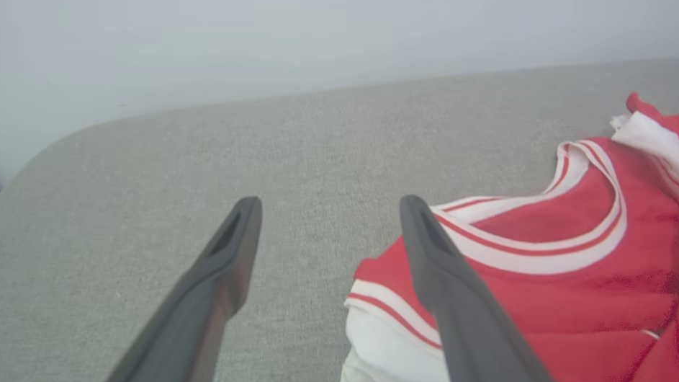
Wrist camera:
**Given the point at (94, 150) and the garment at (605, 280), return the one closer to the camera.**
the garment at (605, 280)

**What distance is the point at (504, 211) from the camera at, in m?**
0.234 metres

**Distance from the point at (551, 176) to the garment at (605, 280), in m?**
0.102 metres

